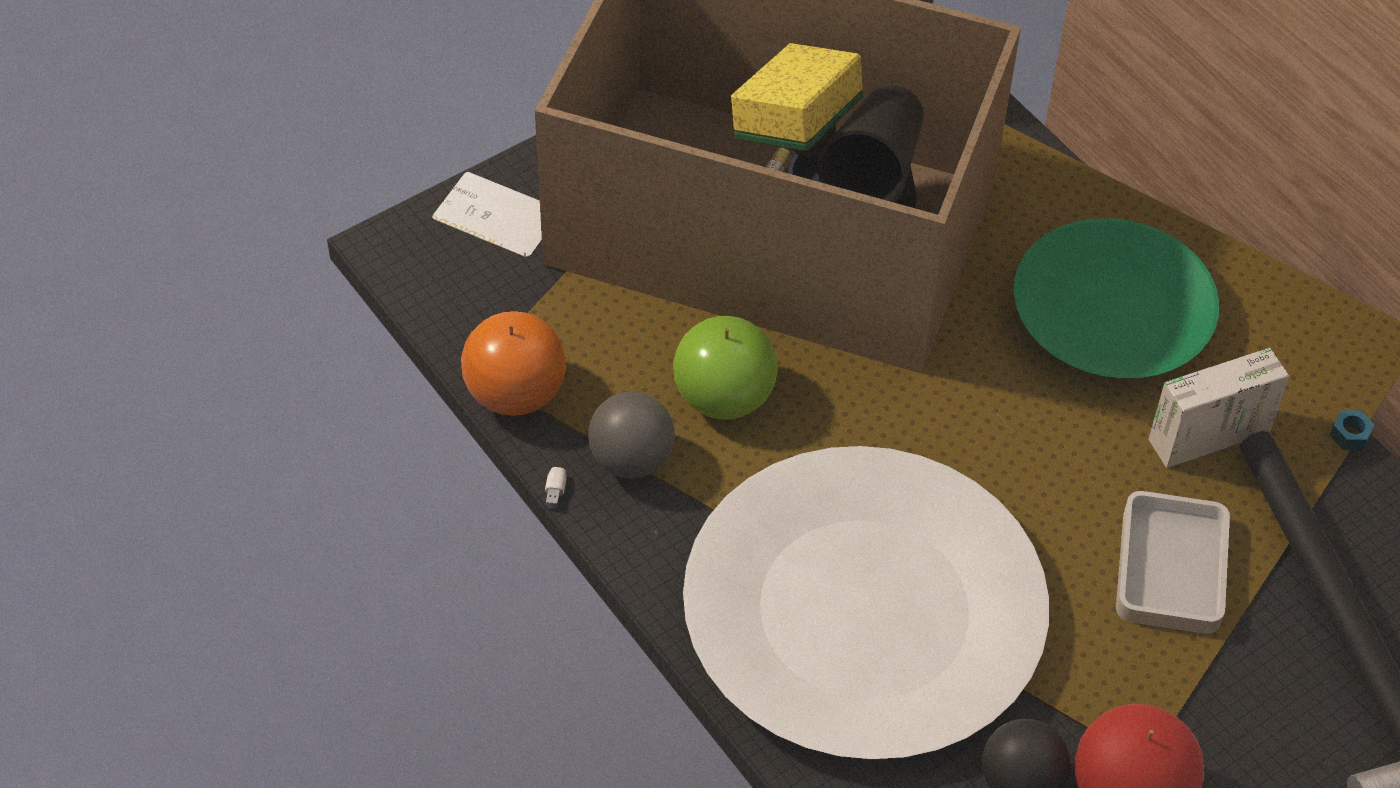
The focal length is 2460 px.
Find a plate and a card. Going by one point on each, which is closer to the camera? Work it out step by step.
Plate: at (866, 602), depth: about 169.0 cm
Card: at (493, 214), depth: about 189.9 cm
Depths: 169.0 < 189.9
Closer: plate
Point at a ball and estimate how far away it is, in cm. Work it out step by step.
Position in the image: (631, 434)
Opposite edges: (589, 435), (674, 435)
Size in the image = 674 - 589 = 85 px
True size: about 5.9 cm
Distance = focal length * true size / size in the image = 2460 * 5.9 / 85 = 170.8 cm
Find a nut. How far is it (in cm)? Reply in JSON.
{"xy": [1354, 422], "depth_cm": 178.5}
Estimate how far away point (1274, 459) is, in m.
1.740
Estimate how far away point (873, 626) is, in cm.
167.8
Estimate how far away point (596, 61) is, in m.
1.826
